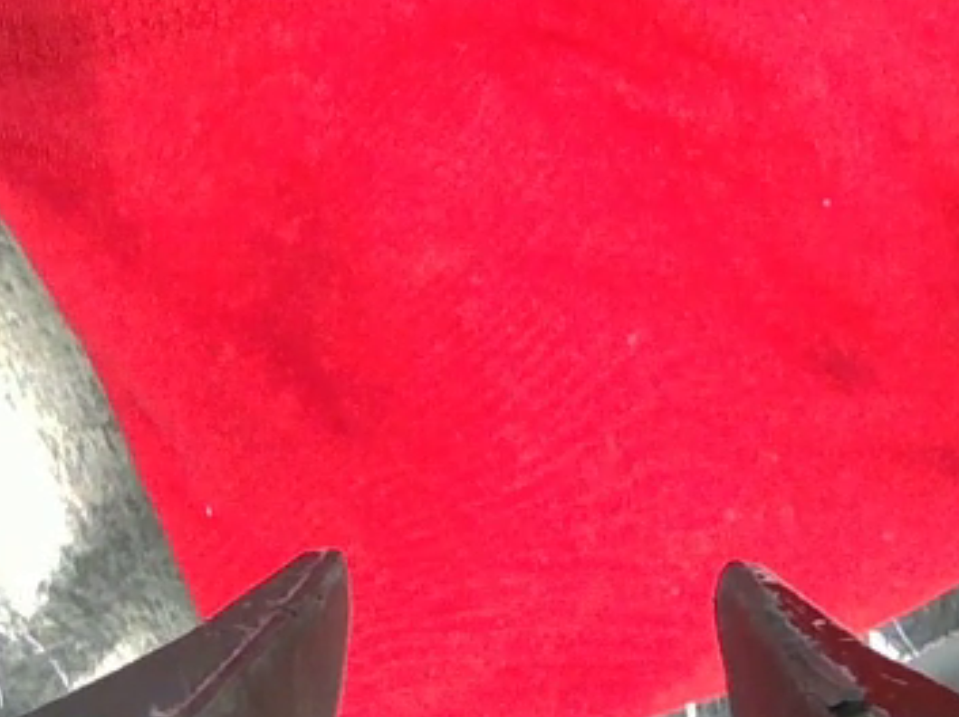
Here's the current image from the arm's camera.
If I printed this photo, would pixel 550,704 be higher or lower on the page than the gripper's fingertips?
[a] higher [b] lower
[b] lower
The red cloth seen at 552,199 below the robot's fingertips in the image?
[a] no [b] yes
[a] no
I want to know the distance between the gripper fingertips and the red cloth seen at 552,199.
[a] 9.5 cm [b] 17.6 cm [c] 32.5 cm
[a] 9.5 cm
